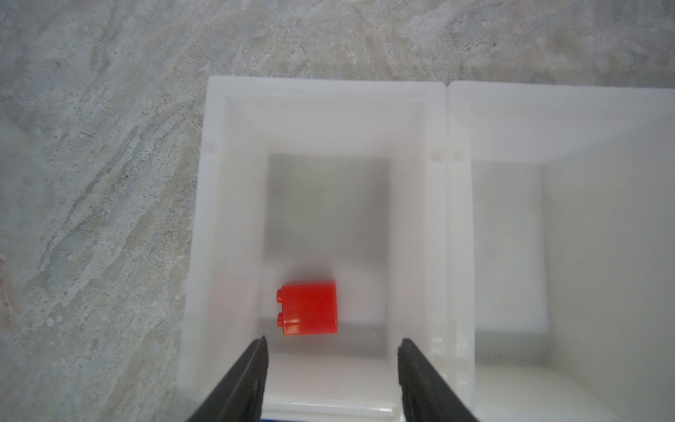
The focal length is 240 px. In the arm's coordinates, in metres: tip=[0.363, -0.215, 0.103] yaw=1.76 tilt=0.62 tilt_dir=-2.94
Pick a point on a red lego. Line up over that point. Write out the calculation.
Red lego: pixel (308, 307)
Going straight down, the gripper lands at: (334, 307)
Offset right in the picture: about -0.017 m
Offset up in the picture: about -0.001 m
Picture right, in the arm's axes = (cos(yaw), sin(yaw)) = (cos(1.76), sin(1.76)) = (-0.188, 0.982)
Picture up, in the arm's axes = (-sin(yaw), cos(yaw)) = (-0.982, -0.188)
Move = offset right * picture right + offset up * picture up = -0.017 * (-0.188, 0.982) + (-0.001) * (-0.982, -0.188) = (0.004, -0.017) m
Target = tip + move = (0.363, -0.215) + (0.004, -0.017) = (0.367, -0.232) m
Distance to move = sqrt(0.004^2 + (-0.017)^2) = 0.017 m
Lined up to begin with (within 0.02 m)? 0.017 < 0.02, so yes
